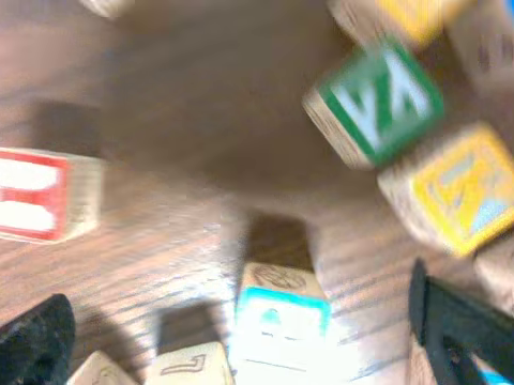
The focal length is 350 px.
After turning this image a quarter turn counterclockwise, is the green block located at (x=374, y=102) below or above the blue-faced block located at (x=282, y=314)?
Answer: Above.
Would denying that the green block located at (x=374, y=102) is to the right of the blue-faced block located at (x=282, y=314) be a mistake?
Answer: Yes.
